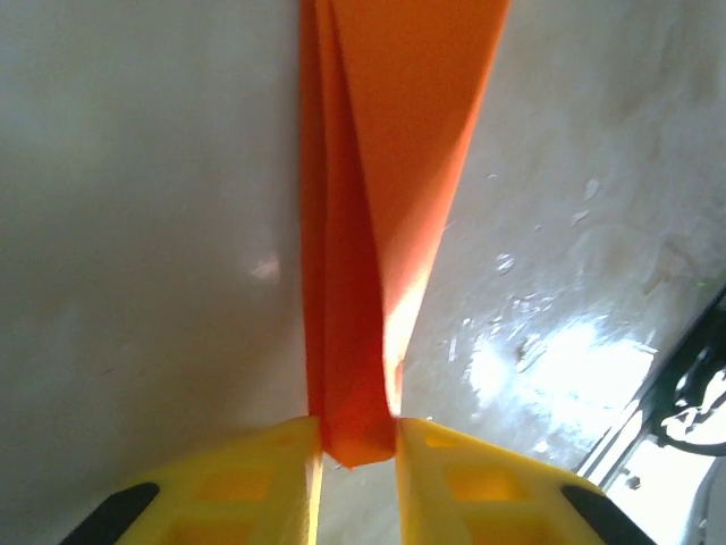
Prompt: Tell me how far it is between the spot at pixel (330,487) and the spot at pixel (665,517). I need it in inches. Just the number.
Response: 18.0

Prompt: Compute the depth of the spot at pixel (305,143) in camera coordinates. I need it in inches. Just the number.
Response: 3.0

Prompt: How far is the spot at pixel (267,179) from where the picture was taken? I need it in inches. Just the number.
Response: 2.9

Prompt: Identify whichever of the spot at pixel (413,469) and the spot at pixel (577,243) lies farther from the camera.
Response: spot at pixel (577,243)

